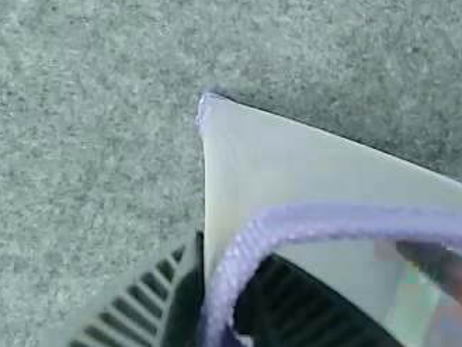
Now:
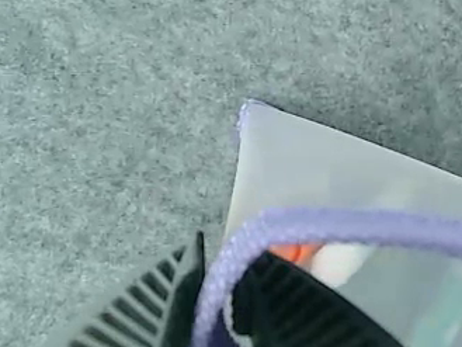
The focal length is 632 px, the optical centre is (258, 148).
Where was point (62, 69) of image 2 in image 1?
[9, 94]
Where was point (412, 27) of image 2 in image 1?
[351, 0]
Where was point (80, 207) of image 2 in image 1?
[47, 226]
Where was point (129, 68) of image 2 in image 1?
[76, 83]
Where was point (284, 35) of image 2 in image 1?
[225, 28]
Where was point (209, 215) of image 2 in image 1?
[177, 215]
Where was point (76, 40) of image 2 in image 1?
[19, 63]
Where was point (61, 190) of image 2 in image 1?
[25, 213]
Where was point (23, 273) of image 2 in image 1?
out of view
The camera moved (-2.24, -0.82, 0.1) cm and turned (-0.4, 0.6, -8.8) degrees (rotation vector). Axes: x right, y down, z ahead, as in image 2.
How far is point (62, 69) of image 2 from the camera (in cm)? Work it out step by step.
Match in image 1: (9, 94)
Lens distortion: small
With the camera's turn undone = (9, 94) rotated by (0.4, -0.6, 8.8) degrees = (13, 51)
Disparity in x = 13 - 62 = -49 px
Pixels from centre = 13 - 258 = -245 px
Depth = (focal length * move right - pixels from centre * move ahead) / disparity = (632 * (-2.24) - (-245) * 0.1) / (-49) = (-1415.68 - (-24.5)) / (-49) = -1391.18 / (-49) = 28.4 cm
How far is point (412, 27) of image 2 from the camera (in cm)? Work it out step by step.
Match in image 1: (351, 0)
Lens distortion: small
With the camera's turn undone = (351, 0) rotated by (0.4, -0.6, 8.8) degrees = (366, 11)
Disparity in x = 366 - 412 = -46 px
Pixels from centre = 366 - 258 = 108 px
Depth = (focal length * move right - pixels from centre * move ahead) / disparity = (632 * (-2.24) - 108 * 0.1) / (-46) = (-1415.68 - 10.8) / (-46) = -1426.48 / (-46) = 31.0 cm
